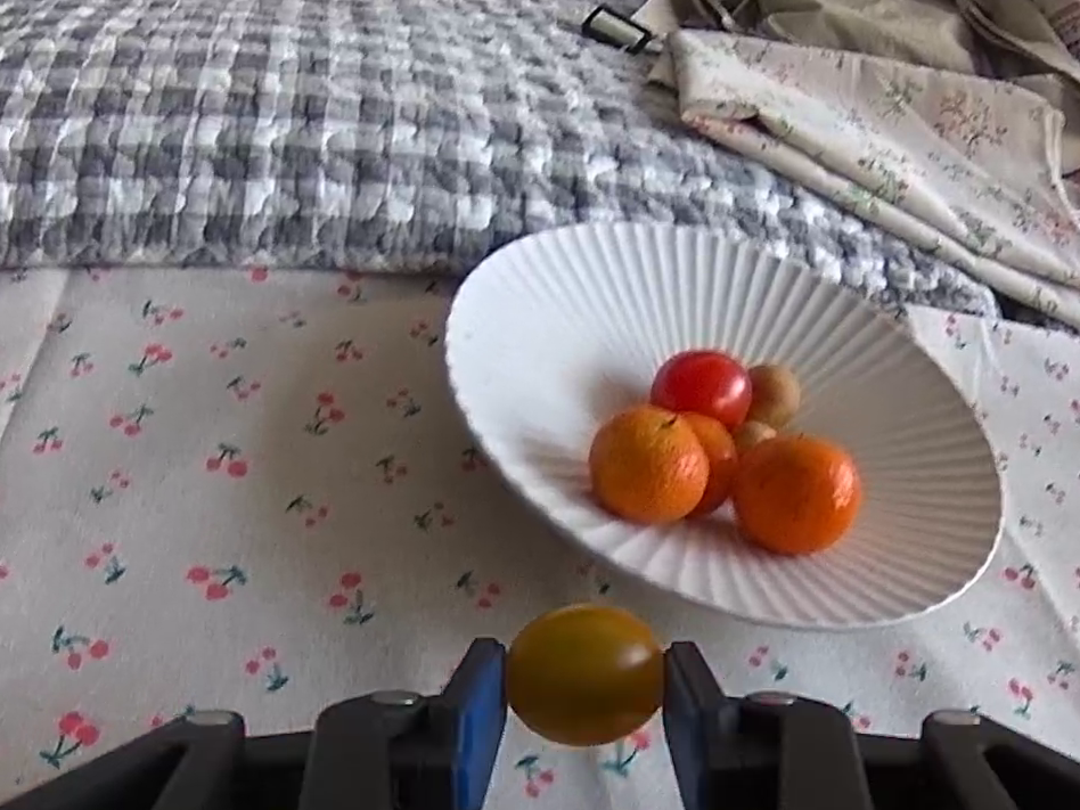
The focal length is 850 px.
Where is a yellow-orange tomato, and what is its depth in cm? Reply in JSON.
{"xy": [587, 687], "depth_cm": 14.2}
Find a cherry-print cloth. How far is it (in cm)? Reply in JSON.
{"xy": [29, 493], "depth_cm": 23.5}
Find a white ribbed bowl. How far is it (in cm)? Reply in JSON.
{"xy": [940, 425], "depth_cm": 33.0}
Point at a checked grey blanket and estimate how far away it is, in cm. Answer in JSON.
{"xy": [199, 95], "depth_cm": 33.8}
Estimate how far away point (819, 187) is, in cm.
44.3
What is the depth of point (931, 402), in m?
0.339
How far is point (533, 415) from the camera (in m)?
0.287
